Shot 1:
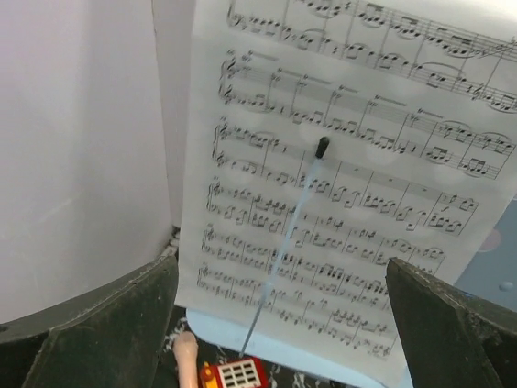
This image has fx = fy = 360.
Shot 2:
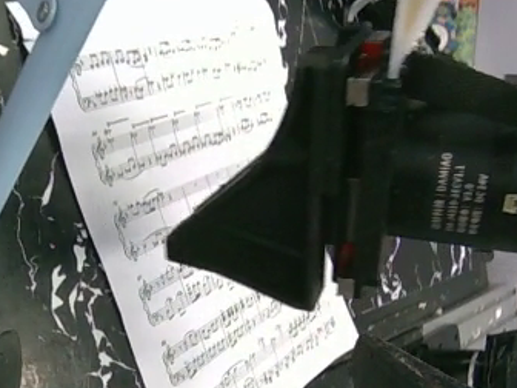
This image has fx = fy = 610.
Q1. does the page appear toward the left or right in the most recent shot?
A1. left

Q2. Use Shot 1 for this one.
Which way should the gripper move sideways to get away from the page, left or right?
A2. left

